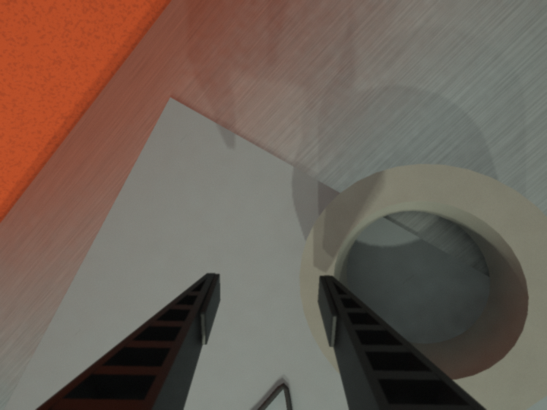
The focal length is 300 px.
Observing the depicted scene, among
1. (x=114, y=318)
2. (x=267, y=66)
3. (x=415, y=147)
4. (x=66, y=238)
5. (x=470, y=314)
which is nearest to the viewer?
(x=470, y=314)

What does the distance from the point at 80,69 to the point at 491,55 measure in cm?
47.1

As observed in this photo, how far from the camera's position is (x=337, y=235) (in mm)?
145

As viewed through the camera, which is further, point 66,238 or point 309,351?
point 66,238

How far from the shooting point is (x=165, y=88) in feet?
0.869

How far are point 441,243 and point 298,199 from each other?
0.297 ft

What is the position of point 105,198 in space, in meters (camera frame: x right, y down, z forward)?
(-0.156, -0.006, 0.276)

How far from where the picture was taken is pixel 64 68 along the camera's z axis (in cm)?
39.7

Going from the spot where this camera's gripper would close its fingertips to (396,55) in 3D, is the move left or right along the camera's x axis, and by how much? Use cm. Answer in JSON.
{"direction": "right", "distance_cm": 8.2}

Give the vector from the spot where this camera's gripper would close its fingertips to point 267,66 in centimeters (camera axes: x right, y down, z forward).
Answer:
(-0.3, -14.4, 9.8)

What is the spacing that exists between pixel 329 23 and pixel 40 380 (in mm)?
396

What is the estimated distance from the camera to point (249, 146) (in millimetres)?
224

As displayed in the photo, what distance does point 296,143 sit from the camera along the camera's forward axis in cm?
21.3

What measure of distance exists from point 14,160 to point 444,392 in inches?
22.80

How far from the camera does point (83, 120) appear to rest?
11.81 inches

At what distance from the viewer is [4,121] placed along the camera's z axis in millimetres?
398

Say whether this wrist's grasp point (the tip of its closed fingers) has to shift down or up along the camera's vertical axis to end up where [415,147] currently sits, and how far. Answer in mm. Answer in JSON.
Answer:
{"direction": "up", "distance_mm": 72}

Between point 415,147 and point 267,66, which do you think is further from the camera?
point 267,66

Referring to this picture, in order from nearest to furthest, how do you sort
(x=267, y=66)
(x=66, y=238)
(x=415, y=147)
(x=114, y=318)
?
(x=415, y=147) < (x=267, y=66) < (x=114, y=318) < (x=66, y=238)

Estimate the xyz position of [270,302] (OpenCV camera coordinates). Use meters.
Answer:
(-0.002, 0.067, 0.204)

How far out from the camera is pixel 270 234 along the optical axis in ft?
0.688

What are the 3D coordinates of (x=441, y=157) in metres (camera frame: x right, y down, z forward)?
(0.101, -0.029, 0.178)

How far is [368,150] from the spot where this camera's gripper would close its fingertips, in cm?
11.5

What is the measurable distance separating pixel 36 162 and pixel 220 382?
466 mm

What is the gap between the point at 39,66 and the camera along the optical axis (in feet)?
1.238

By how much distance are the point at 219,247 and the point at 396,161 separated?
13.7cm

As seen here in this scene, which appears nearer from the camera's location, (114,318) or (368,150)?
(368,150)
